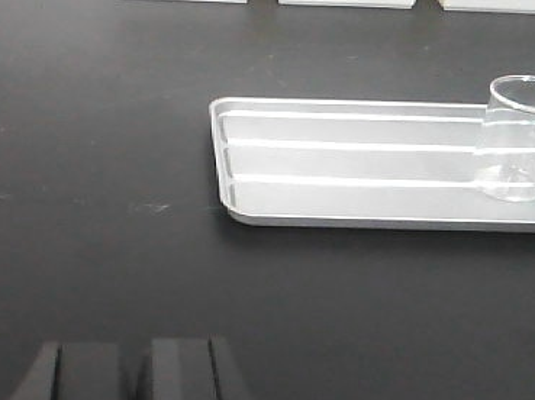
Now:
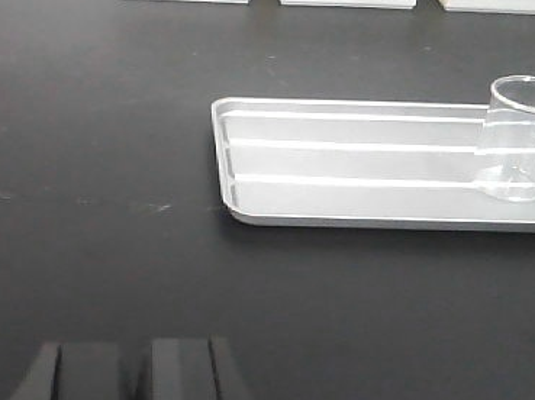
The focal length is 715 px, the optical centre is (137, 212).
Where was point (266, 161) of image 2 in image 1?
[264, 161]
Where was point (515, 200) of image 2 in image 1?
[514, 200]
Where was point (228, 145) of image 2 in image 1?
[226, 145]
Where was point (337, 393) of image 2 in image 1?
[336, 394]
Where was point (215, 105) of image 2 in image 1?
[213, 104]
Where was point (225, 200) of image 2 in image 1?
[223, 200]
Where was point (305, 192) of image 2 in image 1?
[304, 192]
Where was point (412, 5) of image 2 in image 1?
[410, 4]
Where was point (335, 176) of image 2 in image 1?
[334, 176]
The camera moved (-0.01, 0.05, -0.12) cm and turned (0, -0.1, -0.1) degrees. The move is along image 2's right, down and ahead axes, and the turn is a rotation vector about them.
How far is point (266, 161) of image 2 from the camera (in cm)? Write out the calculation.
Match in image 1: (264, 161)
Lens distortion: small
Corrected for the turn = (264, 161) rotated by (0, 0.1, 0.1) degrees = (265, 161)
Parallax in x = 265 - 266 = -1 px, too small to triangulate
Depth ~ 44.9 cm
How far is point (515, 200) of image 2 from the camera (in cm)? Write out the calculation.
Match in image 1: (514, 200)
Lens distortion: too large to triangulate
Depth ~ 41.7 cm
